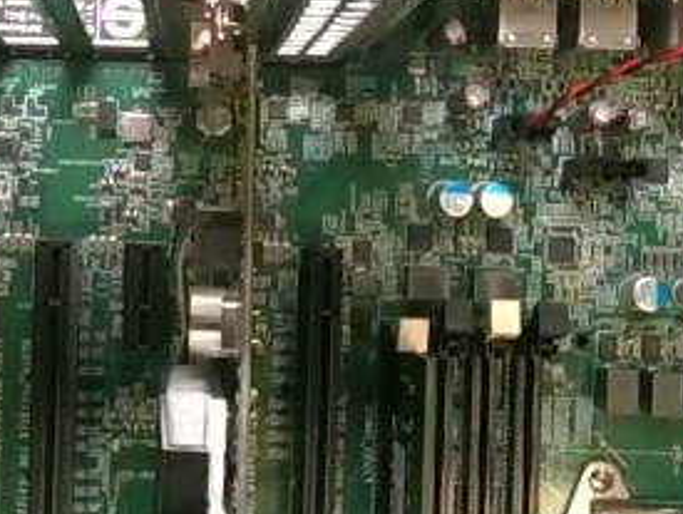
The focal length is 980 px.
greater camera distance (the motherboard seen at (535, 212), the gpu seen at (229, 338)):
the motherboard
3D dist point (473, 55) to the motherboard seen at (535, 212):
4.0 cm
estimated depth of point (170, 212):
22.9 cm
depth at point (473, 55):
23.9 cm
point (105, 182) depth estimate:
22.7 cm
